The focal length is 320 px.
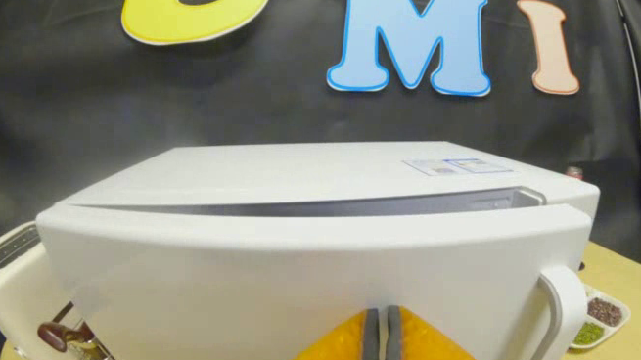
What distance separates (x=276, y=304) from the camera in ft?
0.453

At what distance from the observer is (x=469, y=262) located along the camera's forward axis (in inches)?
5.14

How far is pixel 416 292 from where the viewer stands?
0.135m

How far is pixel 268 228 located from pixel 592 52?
3.482 ft

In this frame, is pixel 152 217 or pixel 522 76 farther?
pixel 522 76

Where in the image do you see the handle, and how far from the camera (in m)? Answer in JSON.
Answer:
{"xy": [563, 320], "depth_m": 0.110}

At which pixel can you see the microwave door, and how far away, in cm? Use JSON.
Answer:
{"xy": [302, 291], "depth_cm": 13.6}

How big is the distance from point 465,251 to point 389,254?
3.6 cm

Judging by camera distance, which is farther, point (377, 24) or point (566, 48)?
point (566, 48)

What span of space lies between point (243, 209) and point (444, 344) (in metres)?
0.139

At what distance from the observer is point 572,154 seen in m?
0.624

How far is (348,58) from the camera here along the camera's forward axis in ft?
1.742

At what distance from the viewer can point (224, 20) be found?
1.556 feet

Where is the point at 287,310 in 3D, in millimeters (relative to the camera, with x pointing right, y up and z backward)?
(-18, -71, -139)

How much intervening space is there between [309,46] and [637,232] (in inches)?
47.52

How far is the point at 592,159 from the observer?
0.627 metres

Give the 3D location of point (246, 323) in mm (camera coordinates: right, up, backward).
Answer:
(-41, -82, -142)

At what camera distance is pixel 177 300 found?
140 mm

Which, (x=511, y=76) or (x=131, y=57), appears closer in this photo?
(x=131, y=57)
